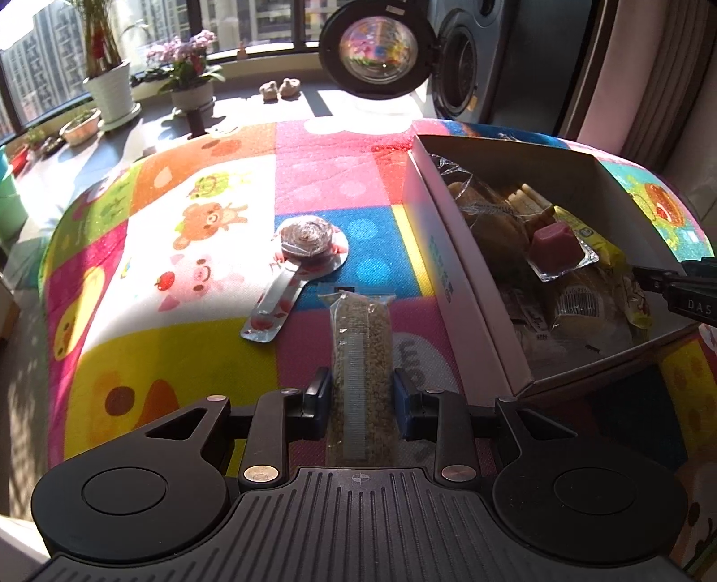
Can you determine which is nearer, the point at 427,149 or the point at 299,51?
the point at 427,149

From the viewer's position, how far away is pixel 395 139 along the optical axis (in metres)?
0.35

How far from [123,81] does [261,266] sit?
87.14 inches

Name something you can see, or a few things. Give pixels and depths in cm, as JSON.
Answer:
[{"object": "spoon-shaped pack", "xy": [309, 244], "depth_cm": 24.1}, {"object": "open cardboard box", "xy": [453, 251], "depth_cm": 19.2}, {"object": "colourful mat", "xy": [179, 314], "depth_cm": 21.8}]

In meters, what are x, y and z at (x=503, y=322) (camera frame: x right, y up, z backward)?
(0.067, -0.012, -0.146)

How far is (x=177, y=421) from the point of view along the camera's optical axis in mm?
76

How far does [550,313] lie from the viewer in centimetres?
19.5

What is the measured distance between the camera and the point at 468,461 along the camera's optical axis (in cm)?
6.5

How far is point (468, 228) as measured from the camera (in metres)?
0.18

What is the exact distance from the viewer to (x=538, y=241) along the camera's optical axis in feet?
0.65

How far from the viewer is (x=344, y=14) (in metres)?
1.02

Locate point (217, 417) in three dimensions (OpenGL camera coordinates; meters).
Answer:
(-0.038, -0.032, -0.080)

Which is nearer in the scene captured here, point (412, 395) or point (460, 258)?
point (412, 395)

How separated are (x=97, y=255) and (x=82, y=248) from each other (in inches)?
2.15

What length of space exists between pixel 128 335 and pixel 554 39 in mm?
926

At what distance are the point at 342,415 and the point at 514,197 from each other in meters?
0.22

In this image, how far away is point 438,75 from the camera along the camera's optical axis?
1.21 meters

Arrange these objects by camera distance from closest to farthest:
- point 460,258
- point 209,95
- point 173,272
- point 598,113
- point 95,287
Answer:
point 460,258
point 173,272
point 95,287
point 598,113
point 209,95
